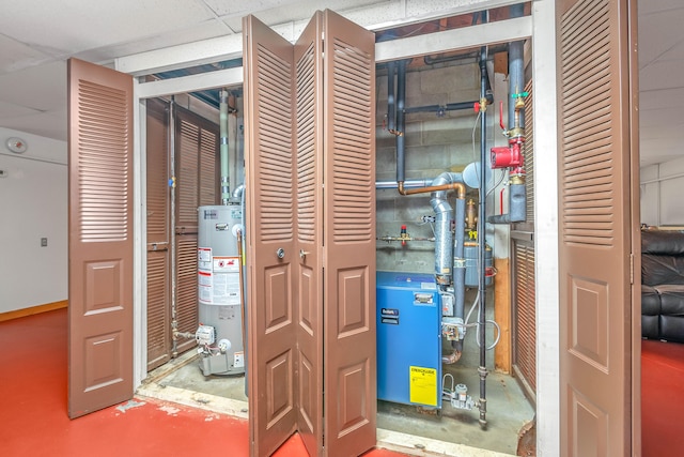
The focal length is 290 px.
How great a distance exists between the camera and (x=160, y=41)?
193cm

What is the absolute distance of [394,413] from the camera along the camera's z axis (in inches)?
77.5

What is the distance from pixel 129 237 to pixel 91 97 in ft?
3.07

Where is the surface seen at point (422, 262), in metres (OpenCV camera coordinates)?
(0.70, 0.30, 2.54)

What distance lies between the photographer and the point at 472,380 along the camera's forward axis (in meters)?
2.28

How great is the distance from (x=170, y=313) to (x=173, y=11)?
2285mm

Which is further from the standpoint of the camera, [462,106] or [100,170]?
[462,106]

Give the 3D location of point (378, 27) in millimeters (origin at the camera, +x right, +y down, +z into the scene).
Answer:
(207, -1126, 1640)

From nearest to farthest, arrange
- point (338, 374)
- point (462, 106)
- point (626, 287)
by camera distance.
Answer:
point (626, 287), point (338, 374), point (462, 106)

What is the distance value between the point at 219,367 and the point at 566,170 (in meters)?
2.67

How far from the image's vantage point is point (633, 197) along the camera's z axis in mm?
1028

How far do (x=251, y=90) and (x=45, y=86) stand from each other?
106 inches

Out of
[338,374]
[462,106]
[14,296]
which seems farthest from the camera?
[14,296]

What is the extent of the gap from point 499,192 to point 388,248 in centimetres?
103

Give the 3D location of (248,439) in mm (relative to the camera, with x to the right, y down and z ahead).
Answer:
(-549, 1236, 1717)

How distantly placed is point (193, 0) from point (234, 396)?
2.53m

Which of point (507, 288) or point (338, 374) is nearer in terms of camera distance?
point (338, 374)

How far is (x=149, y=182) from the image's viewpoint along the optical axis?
93.4 inches

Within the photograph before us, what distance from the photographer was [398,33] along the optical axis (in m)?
2.04

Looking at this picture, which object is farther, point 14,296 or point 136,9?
point 14,296

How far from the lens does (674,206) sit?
19.8 feet

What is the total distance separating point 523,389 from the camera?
84.5 inches

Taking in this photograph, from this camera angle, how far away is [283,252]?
1.66 m
